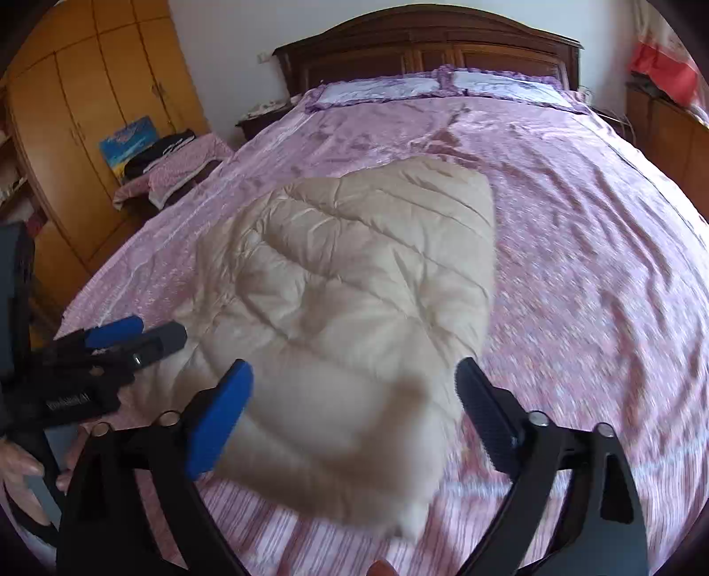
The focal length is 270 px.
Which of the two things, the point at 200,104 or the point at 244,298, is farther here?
the point at 200,104

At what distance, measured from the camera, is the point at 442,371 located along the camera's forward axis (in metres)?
0.125

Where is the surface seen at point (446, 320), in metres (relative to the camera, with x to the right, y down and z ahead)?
(0.051, 0.016, 0.141)

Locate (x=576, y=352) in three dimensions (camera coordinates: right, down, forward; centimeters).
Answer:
(19.0, 5.3, 16.9)

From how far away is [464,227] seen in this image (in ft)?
0.590

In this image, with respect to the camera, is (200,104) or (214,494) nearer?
(214,494)

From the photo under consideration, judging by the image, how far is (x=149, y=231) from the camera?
1.824 ft

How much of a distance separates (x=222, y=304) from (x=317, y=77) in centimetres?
185.0

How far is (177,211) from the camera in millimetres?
622

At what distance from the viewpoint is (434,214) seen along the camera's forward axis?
0.181 m

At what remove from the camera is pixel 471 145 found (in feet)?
1.603

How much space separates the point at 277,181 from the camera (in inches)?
22.01

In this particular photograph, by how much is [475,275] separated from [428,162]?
12.0cm

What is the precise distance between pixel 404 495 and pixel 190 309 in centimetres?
20.2

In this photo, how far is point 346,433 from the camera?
10.5cm

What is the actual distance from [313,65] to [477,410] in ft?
6.531

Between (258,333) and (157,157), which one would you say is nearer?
(258,333)
